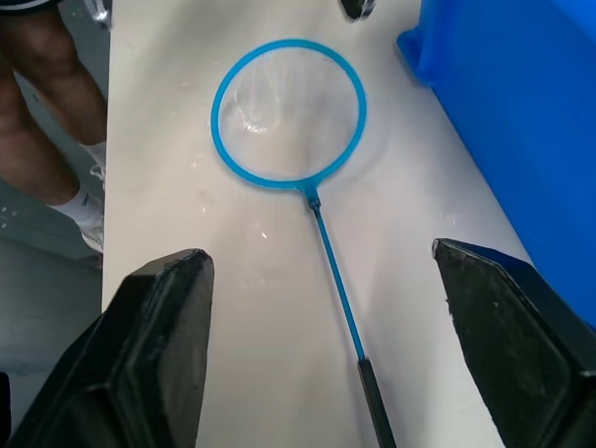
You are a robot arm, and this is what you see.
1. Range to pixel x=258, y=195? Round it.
about 7 inches
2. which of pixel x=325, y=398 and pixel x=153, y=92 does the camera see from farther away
pixel x=153, y=92
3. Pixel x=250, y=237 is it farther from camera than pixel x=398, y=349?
yes
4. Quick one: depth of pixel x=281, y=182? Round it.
about 7 inches
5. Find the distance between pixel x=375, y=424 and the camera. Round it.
about 5 inches
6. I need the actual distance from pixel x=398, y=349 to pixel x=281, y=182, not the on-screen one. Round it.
about 3 inches
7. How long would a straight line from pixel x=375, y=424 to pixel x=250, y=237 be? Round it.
about 4 inches
